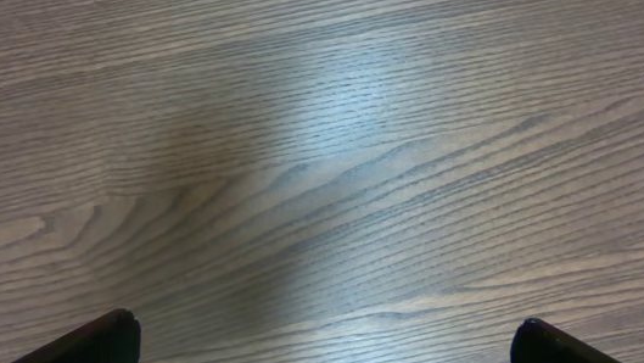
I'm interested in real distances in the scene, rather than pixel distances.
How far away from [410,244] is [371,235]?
3.1cm

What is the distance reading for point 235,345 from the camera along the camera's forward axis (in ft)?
0.979

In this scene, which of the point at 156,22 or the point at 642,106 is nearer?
the point at 156,22

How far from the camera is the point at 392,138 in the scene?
29.2cm

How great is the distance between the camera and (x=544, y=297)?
31.5 centimetres

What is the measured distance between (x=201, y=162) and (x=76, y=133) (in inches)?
3.40

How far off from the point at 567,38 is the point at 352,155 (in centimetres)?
18.5

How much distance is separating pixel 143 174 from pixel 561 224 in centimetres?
32.1

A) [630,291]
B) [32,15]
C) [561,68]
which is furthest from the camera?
[630,291]

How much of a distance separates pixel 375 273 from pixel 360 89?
138mm

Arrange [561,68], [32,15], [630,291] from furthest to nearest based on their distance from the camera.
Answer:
[630,291] → [561,68] → [32,15]

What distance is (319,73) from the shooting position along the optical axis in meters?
0.283

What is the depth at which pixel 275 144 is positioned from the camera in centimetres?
28.6

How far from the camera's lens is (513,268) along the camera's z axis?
1.017ft

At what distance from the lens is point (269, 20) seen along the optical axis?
0.277m

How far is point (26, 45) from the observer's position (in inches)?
10.49

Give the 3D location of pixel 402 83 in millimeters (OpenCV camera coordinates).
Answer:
(58, -71, 288)

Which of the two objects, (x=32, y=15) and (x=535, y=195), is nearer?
(x=32, y=15)

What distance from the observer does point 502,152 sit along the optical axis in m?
0.299

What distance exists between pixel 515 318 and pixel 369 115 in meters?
0.203

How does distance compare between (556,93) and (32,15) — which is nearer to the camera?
(32,15)

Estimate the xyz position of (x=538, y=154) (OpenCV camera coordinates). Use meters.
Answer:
(0.167, -0.021, 0.301)

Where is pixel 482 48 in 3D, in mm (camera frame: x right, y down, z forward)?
(118, -98, 290)
